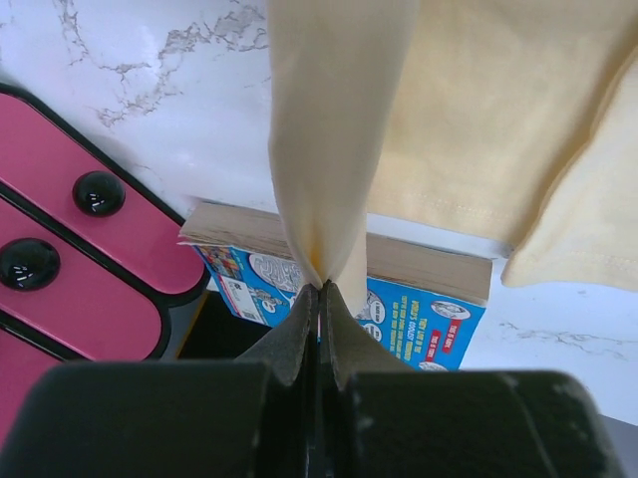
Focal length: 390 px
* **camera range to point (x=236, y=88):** 7.6 in.
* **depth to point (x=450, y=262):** 8.8 in.
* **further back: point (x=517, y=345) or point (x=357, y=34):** Point (x=517, y=345).
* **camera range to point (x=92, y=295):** 9.7 in.
